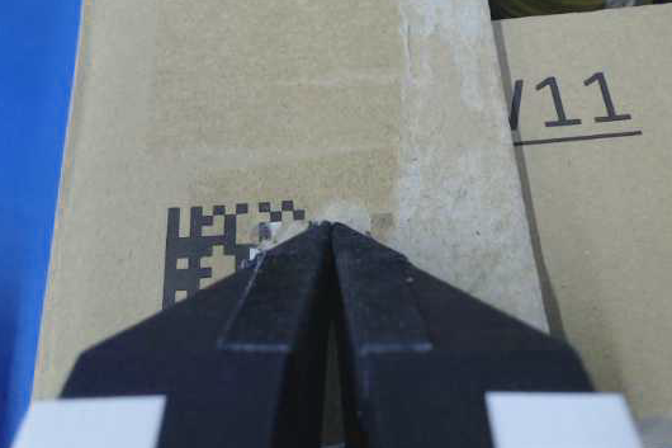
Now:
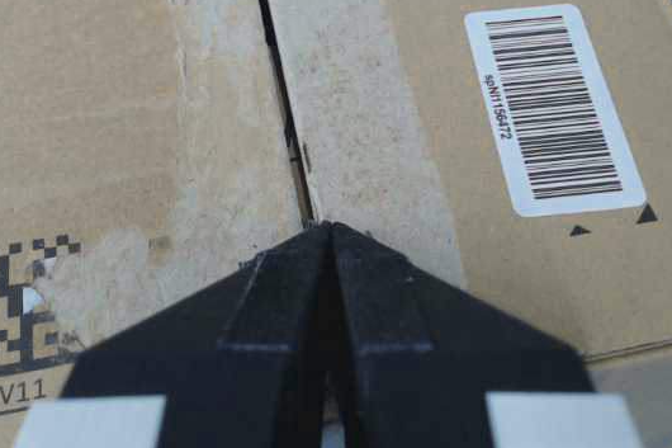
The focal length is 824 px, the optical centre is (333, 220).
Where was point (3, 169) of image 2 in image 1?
[230, 129]
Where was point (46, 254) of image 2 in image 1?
[271, 217]
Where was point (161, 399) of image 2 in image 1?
on the gripper
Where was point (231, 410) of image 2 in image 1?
on the gripper
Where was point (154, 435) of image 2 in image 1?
on the gripper
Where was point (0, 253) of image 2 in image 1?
[227, 211]
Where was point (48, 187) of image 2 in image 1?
[274, 151]
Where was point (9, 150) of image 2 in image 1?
[236, 110]
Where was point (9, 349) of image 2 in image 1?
hidden
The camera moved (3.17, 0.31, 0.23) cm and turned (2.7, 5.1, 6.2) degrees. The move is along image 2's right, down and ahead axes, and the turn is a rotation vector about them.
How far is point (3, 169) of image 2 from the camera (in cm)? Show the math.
Same point in image 1: (230, 129)
Lens distortion: small
With the camera's turn undone = (230, 129) rotated by (-2.7, -5.1, -6.2) degrees = (148, 183)
Disparity in x = 148 - 3 = 145 px
Pixels from centre = 148 - 333 = -185 px
Depth = (focal length * move right - pixels from centre * move ahead) / disparity = (824 * 3.17 - (-185) * 0.23) / 145 = (2612.08 - (-42.55)) / 145 = 2654.63 / 145 = 18.3 cm
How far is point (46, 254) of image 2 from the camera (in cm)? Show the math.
Same point in image 1: (271, 217)
Lens distortion: small
With the camera's turn undone = (271, 217) rotated by (-2.7, -5.1, -6.2) degrees = (199, 267)
Disparity in x = 199 - 46 = 153 px
Pixels from centre = 199 - 333 = -134 px
Depth = (focal length * move right - pixels from centre * move ahead) / disparity = (824 * 3.17 - (-134) * 0.23) / 153 = (2612.08 - (-30.82)) / 153 = 2642.9 / 153 = 17.3 cm
